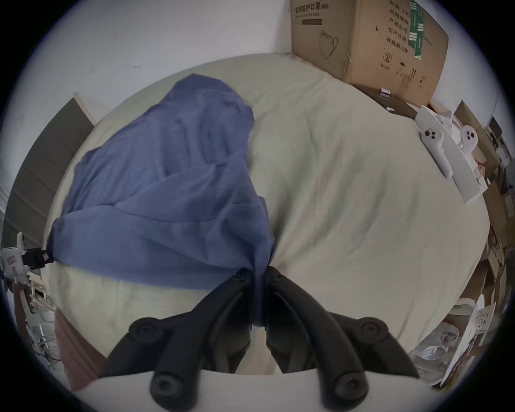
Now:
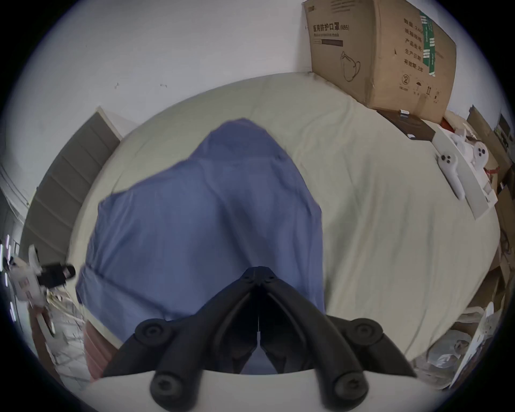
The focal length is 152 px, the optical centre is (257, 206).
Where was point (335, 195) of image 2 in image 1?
[290, 153]
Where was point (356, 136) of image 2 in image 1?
[324, 101]
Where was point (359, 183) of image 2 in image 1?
[322, 142]
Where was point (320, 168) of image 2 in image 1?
[275, 126]
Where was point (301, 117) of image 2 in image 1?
[266, 85]
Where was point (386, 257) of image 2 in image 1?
[358, 229]
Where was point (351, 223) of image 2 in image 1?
[308, 183]
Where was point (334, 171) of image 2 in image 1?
[292, 130]
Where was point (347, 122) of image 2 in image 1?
[316, 90]
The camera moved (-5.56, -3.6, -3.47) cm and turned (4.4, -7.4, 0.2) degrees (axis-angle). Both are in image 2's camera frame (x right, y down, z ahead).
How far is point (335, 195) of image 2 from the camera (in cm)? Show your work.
In image 1: (290, 153)
Lens distortion: too large to triangulate
Depth by eye ≈ 21.1 cm
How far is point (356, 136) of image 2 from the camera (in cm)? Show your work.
In image 1: (324, 101)
Lens distortion: too large to triangulate
Depth by eye ≈ 26.8 cm
